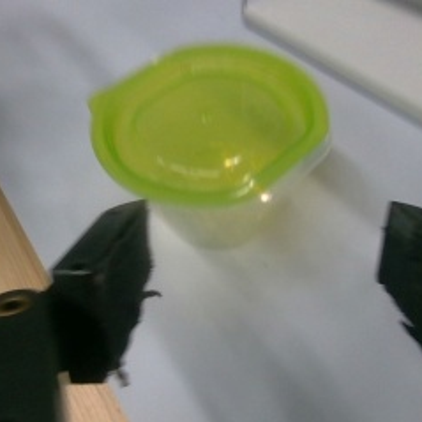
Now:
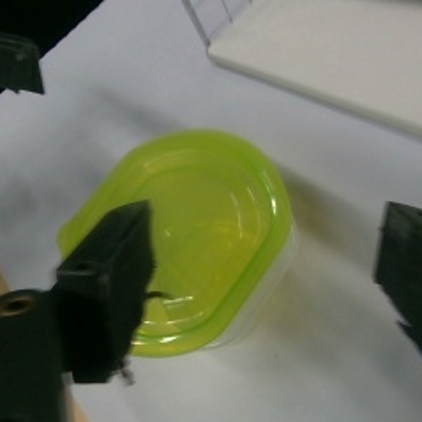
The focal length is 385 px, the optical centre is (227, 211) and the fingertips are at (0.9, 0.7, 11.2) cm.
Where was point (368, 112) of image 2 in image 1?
[381, 91]
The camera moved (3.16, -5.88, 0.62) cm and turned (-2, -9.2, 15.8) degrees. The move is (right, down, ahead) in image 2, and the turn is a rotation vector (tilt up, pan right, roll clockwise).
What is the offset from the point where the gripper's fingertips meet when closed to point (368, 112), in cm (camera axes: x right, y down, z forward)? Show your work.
Match in image 1: (381, 91)
Lens distortion: small
Without the rotation = (381, 91) rotated by (2, 9.2, -15.8) degrees = (415, 17)
Shift in y = 17 - 112 = -95 px
Pixels from centre = 17 - 211 = -194 px
Depth = (focal length * move down - pixels from centre * move ahead) / shift = (385 * (-5.88) - (-194) * 0.62) / (-95) = (-2263.8 - (-120.28)) / (-95) = -2143.52 / (-95) = 22.6 cm
Right of the camera = (x - centre x) * depth / focal length = (368 - 227) * 22.6 / 385 = 8.3 cm
Down from the camera = (y - centre y) * depth / focal length = (112 - 211) * 22.6 / 385 = -5.8 cm
Offset = (right, down, depth) - fingertips = (8.3, -5.8, 22.6) - (0.9, 0.7, 11.2) = (7.4, -6.5, 11.4) cm
Between the fingers? no
